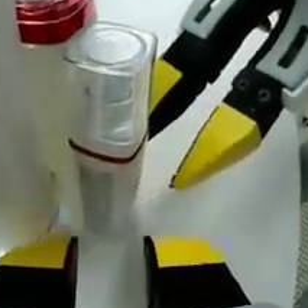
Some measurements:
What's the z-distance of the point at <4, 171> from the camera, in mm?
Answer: about 89 mm
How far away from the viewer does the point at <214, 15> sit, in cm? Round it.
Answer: about 15 cm
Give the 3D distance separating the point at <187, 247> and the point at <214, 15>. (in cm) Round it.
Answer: about 12 cm
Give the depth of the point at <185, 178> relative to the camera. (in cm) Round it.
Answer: about 14 cm
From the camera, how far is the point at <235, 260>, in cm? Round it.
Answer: about 18 cm
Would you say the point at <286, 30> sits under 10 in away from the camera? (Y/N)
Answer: Y
